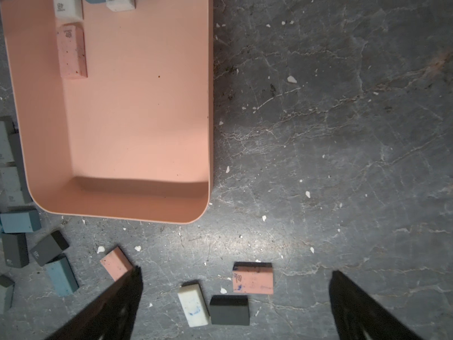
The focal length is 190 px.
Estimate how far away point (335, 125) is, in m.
0.184
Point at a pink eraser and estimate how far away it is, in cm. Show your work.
Position in the image: (70, 45)
Endpoints: (58, 52), (84, 50)
Size in the image = √((84 - 58)² + (52 - 50)²) = 26 px
Real size ≈ 2.7 cm
Depth = focal length · real size / size in the image = 190 · 2.7 / 26 = 19.7 cm
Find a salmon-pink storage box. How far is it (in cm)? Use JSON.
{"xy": [118, 137], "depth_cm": 21.2}
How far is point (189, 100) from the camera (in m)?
0.195
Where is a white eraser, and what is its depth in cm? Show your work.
Position in the image: (189, 294)
Endpoints: (183, 309), (204, 302)
Size in the image = √((204 - 183)² + (309 - 302)²) = 22 px
Real size ≈ 2.7 cm
Depth = focal length · real size / size in the image = 190 · 2.7 / 22 = 23.3 cm
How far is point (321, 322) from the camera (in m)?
0.216
